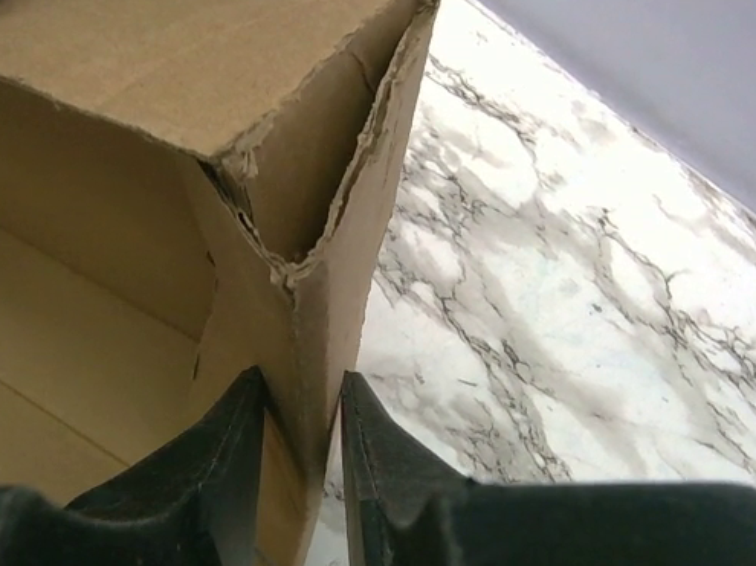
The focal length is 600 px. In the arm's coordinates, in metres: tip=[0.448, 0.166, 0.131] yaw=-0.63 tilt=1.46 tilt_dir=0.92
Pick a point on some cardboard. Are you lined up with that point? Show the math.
Cardboard: pixel (211, 90)
Where the gripper would land if it went straight down: (306, 386)
Offset right in the image ≈ -0.021 m
Offset up in the image ≈ 0.000 m
Image right, in the arm's axes = (cos(yaw), sin(yaw)) = (cos(-0.63), sin(-0.63)) = (0.808, -0.589)
Image up, in the arm's axes = (-sin(yaw), cos(yaw)) = (0.589, 0.808)
Move = offset right · image right + offset up · image up = -0.021 · (0.808, -0.589) + 0.000 · (0.589, 0.808) = (-0.017, 0.012) m
Goal = tip + move = (0.448, 0.166) + (-0.017, 0.012) = (0.431, 0.178) m
Distance to move = √((-0.017)² + 0.012²) = 0.021 m
Lined up (within 0.02 m)? 0.021 ≥ 0.02, so no
